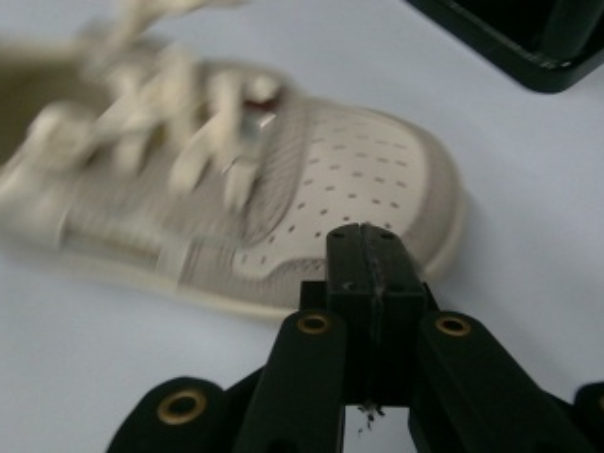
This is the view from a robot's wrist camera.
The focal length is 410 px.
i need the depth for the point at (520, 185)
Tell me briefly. 146 millimetres or so.
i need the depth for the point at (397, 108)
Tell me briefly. 168 millimetres or so.
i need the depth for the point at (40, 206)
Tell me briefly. 135 millimetres or so.
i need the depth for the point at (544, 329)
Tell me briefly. 125 millimetres or so.
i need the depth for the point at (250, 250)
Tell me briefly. 128 millimetres or so.
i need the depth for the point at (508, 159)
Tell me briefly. 151 millimetres or so.
